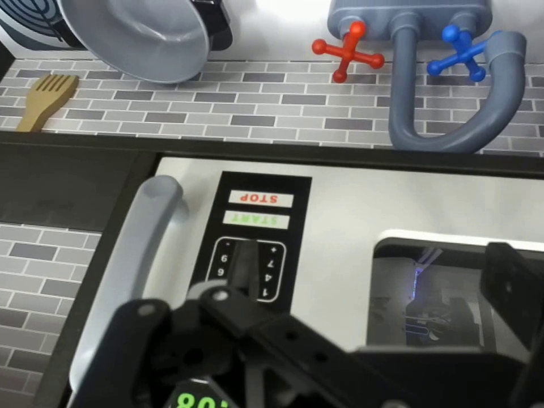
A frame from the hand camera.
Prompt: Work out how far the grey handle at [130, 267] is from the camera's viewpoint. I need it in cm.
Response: 17.7 cm

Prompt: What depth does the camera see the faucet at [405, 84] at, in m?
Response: 0.304 m

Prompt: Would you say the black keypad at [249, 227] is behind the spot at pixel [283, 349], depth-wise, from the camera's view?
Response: yes

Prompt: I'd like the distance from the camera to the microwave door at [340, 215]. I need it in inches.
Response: 7.7 in

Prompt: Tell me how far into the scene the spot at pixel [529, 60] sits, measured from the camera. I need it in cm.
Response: 37.6 cm

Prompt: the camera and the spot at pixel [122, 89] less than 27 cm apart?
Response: no

